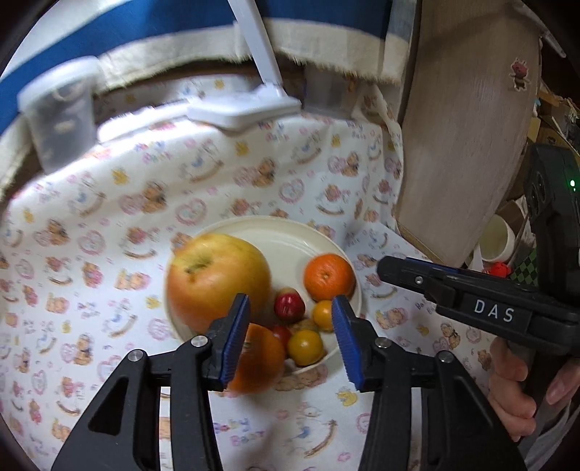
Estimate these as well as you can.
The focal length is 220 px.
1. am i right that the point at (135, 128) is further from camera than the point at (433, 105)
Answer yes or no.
no
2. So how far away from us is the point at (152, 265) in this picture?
23.1 centimeters
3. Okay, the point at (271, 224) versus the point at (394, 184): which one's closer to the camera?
the point at (271, 224)
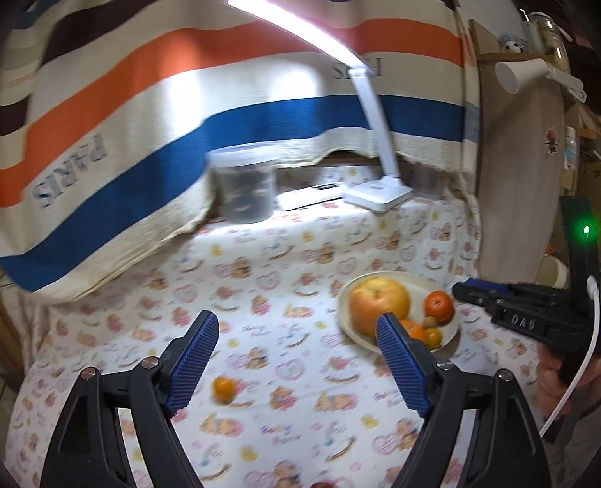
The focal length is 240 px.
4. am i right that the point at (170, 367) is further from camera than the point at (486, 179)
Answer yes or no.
no
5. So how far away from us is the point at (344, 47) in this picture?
21.3 centimeters
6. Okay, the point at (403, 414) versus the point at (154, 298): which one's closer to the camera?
the point at (403, 414)
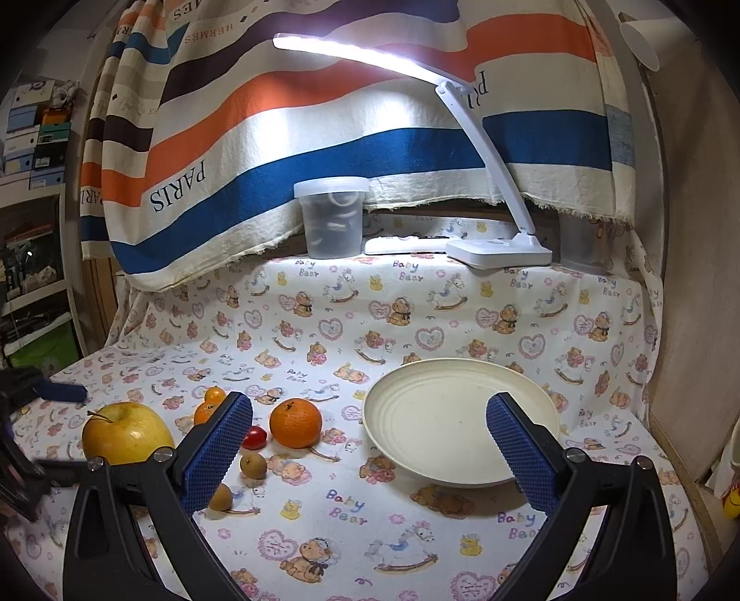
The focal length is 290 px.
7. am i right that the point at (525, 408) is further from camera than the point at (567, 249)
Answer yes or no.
no
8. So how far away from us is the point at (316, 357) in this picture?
39.1 centimeters
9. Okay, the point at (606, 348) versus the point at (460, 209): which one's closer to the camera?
the point at (606, 348)
